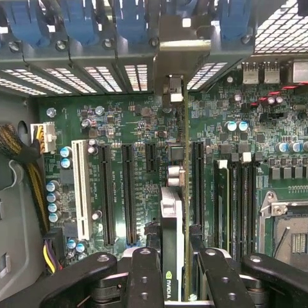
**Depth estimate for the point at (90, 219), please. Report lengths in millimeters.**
222mm

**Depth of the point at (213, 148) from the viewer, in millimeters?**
225mm

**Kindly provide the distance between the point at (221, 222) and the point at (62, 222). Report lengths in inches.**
5.6in

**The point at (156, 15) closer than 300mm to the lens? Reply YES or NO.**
YES

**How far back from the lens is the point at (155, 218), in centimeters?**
22.8cm

